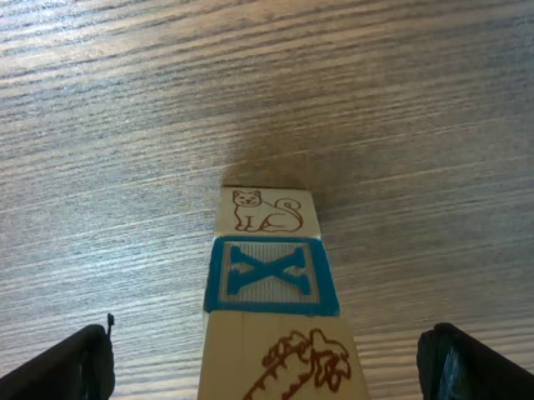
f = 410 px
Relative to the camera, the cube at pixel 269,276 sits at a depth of 10.2 cm.
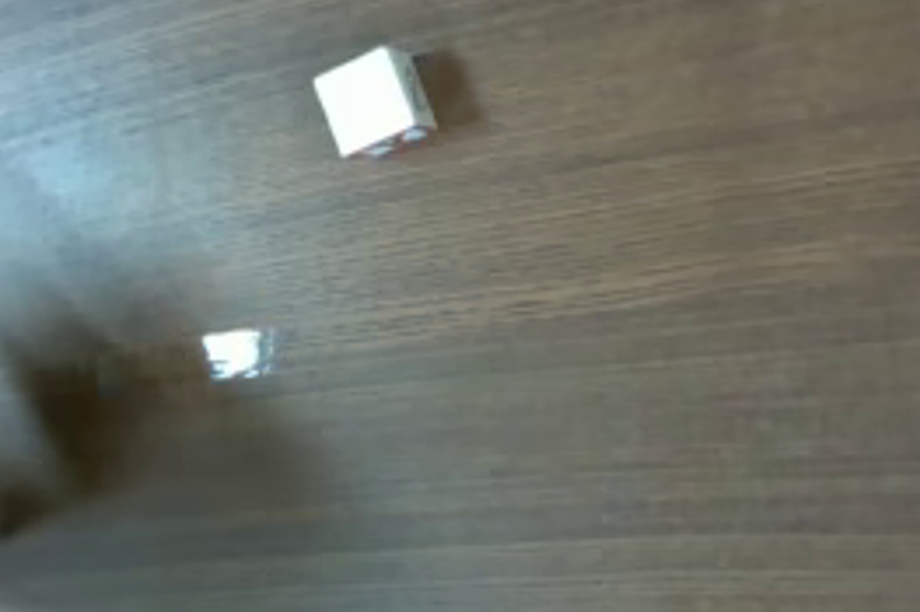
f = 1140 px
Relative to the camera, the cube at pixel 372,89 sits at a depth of 40.3 cm.
